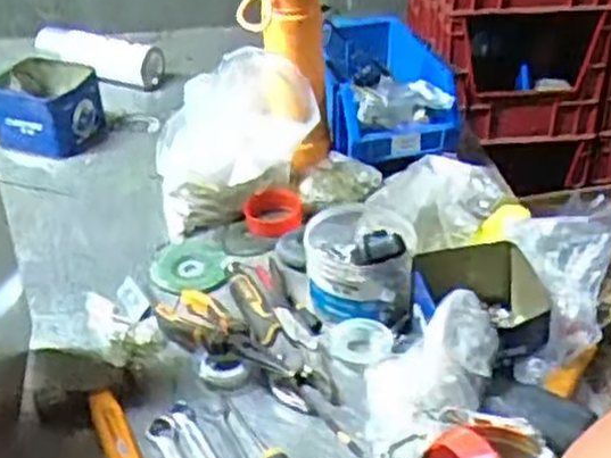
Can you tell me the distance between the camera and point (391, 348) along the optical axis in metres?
0.89

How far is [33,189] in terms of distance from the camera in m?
1.15

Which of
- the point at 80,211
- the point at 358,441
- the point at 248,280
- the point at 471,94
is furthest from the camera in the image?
the point at 471,94

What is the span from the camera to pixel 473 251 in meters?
0.87

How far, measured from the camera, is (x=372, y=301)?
88.8 cm

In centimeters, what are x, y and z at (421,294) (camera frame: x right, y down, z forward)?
(11.2, 6.4, 83.4)

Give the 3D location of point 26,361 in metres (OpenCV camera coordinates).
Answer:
(-0.275, 0.131, 0.883)

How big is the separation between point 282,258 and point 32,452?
1.120ft

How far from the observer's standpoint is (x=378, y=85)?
50.90 inches

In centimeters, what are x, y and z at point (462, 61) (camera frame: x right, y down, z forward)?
(37.9, -40.4, 206.6)

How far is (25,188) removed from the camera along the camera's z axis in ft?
3.79

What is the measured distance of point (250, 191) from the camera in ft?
3.43

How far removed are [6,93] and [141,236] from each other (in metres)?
0.29

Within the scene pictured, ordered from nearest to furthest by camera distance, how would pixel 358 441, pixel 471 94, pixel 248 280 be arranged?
pixel 358 441, pixel 248 280, pixel 471 94

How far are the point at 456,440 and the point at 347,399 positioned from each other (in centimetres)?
20.1

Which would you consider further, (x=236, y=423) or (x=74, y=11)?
(x=74, y=11)

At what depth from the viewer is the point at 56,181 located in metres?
1.17

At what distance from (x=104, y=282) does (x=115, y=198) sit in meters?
0.16

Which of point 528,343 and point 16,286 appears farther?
point 16,286

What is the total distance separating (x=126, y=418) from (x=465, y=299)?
0.32 m

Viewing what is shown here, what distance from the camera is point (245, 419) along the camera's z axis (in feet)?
2.67

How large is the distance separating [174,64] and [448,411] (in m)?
0.96

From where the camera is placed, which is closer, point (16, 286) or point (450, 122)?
point (16, 286)
